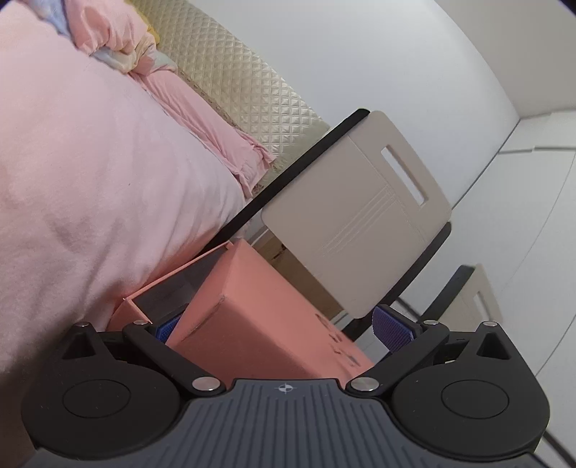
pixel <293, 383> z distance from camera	0.061 m
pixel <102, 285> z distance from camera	0.101 m
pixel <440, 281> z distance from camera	1.120 m
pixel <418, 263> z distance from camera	0.531 m
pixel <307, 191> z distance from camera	0.487 m
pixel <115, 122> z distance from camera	0.145 m
